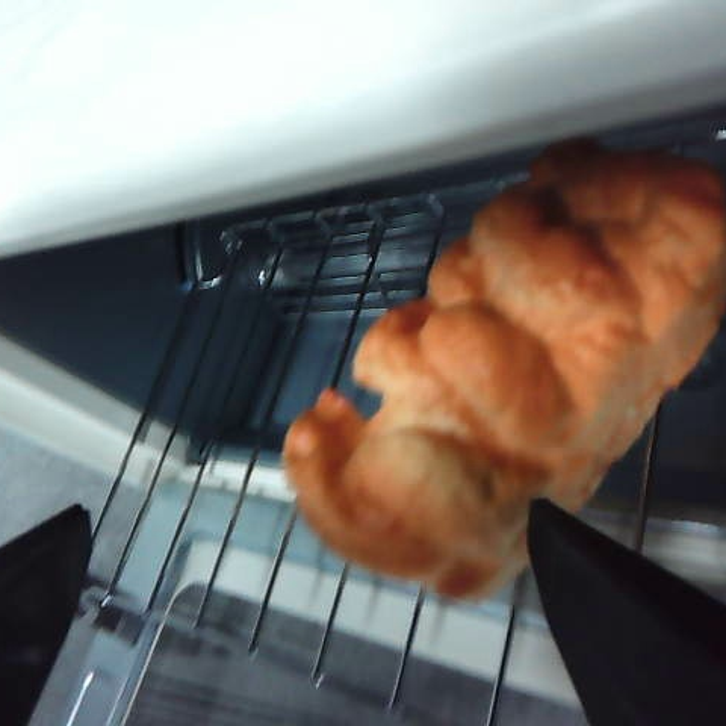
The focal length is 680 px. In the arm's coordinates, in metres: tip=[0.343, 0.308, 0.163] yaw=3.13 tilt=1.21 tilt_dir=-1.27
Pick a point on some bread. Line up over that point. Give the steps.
Bread: at (577, 303)
Where the gripper would land: (364, 555)
Error right in the image ≈ 0.054 m
Error up in the image ≈ 0.031 m
Image right, in the arm's axes = (cos(yaw), sin(yaw)) = (cos(3.13), sin(3.13)) = (-1.000, 0.012)
Image up, in the arm's axes = (-sin(yaw), cos(yaw)) = (-0.012, -1.000)
Move = error right · image right + error up · image up = 0.054 · (-1.000, 0.012) + 0.031 · (-0.012, -1.000) = (-0.054, -0.030) m
Goal = tip + move = (0.343, 0.308) + (-0.054, -0.030) = (0.289, 0.278) m
Length of the move = √((-0.054)² + (-0.030)²) = 0.062 m
Lined up to begin with (within 0.02 m)? 0.062 ≥ 0.02, so no
